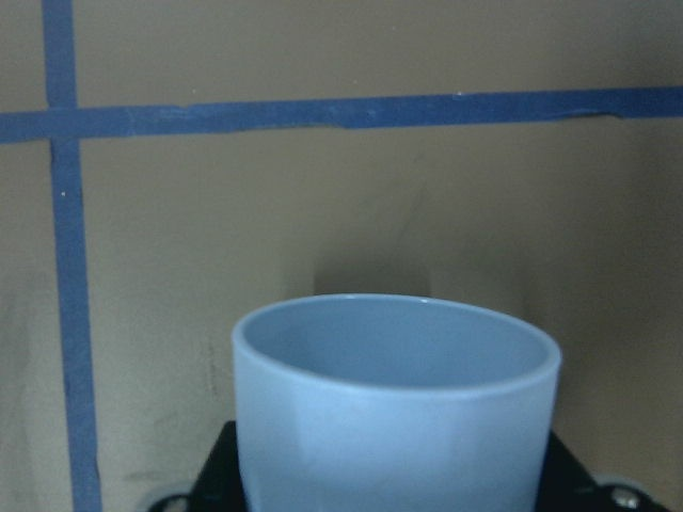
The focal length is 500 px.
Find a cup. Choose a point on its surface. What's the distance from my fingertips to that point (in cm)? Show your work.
Where the fingertips would meet: at (380, 436), depth ≈ 16.0 cm
Cup: at (382, 402), depth ≈ 10.1 cm
Forward = object depth − fingertip depth = 10.1 − 16.0 = -5.9 cm
Right of the fingertips ≈ -0.4 cm
Down from the fingertips ≈ -2.8 cm
Straight-line distance = √(forward² + right² + down²) = √((-5.9)² + (-0.4)² + (-2.8)²) = 6.5 cm
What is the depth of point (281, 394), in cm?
11.1
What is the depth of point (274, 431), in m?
0.113
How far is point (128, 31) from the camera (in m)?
0.161
